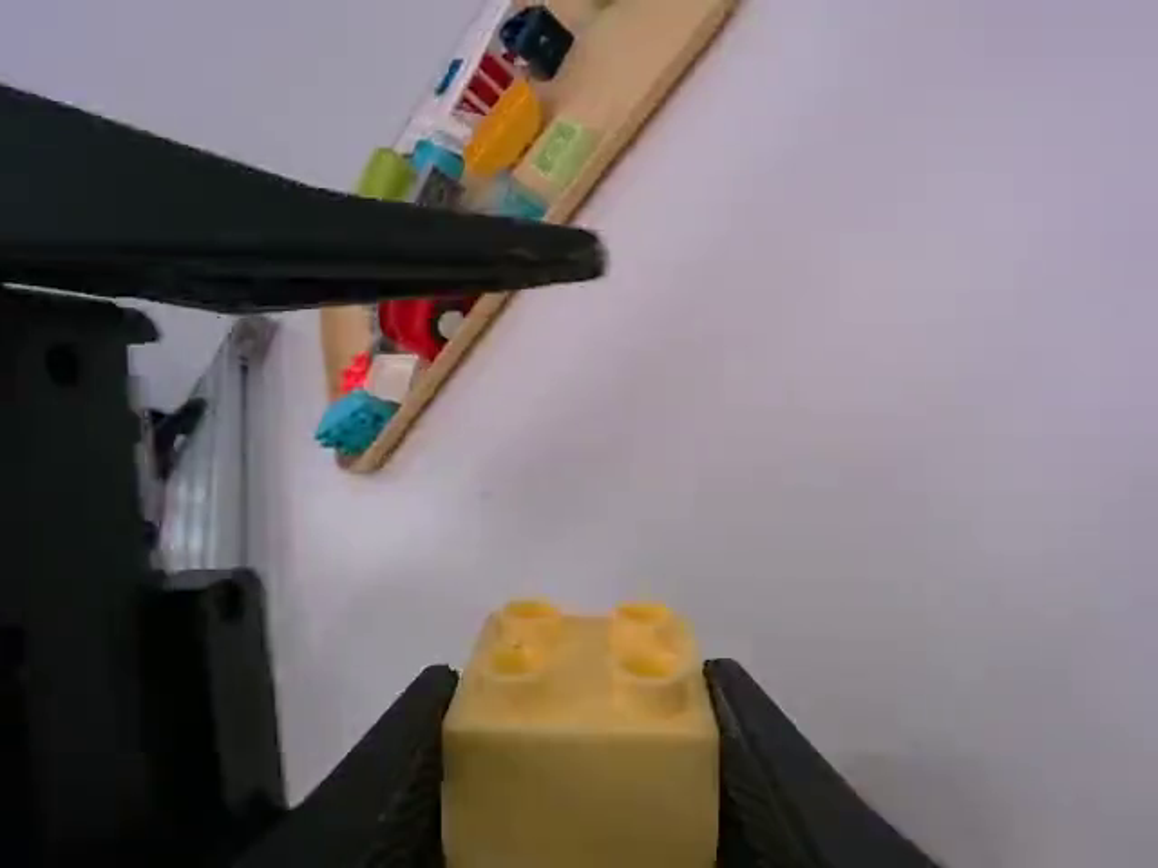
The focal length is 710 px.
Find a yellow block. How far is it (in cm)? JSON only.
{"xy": [581, 740], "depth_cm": 7.9}
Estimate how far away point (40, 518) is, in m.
0.101
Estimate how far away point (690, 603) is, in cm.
24.6
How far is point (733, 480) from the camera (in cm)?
25.1
